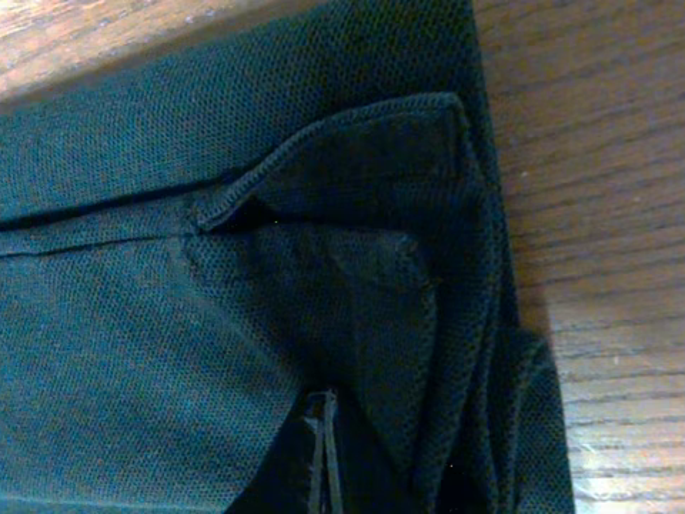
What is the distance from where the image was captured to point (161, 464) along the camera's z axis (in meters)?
0.112

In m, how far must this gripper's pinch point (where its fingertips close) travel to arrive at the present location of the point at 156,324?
0.042

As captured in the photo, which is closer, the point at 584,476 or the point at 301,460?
the point at 301,460

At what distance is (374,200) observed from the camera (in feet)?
0.279

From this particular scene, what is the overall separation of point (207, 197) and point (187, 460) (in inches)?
2.53

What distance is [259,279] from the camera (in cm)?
9.3

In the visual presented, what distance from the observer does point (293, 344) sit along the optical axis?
0.095 metres

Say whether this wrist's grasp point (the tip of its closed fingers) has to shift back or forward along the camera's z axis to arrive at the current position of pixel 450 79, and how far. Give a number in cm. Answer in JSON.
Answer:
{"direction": "back", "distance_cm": 1.9}

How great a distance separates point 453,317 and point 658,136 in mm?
44

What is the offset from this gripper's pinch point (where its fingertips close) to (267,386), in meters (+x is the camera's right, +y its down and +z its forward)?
(-0.012, -0.007, 0.004)

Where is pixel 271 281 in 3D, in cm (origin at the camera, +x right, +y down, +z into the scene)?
(-1.4, 0.5, 9.3)

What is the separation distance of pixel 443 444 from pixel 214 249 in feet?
0.188

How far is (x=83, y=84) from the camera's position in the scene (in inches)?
3.70

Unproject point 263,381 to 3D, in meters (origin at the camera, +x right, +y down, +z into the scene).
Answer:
(-0.017, 0.027, 0.099)

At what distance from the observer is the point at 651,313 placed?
0.083 metres

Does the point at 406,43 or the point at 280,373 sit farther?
the point at 280,373

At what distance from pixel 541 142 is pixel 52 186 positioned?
0.100m

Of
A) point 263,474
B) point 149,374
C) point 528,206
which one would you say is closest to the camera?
point 263,474

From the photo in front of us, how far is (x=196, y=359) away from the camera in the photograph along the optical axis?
0.102 m

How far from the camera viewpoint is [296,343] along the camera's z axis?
0.312 ft

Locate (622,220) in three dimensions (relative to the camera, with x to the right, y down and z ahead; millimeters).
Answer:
(47, -6, 80)

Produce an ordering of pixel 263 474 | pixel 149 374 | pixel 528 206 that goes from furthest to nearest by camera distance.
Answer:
1. pixel 149 374
2. pixel 528 206
3. pixel 263 474

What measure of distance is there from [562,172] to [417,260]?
0.029 m

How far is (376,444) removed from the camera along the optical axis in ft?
0.232

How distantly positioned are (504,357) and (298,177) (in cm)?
5.0

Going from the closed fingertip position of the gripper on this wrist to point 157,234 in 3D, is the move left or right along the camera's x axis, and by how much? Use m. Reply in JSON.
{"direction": "left", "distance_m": 0.034}

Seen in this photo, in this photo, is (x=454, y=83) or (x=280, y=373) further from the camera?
(x=280, y=373)
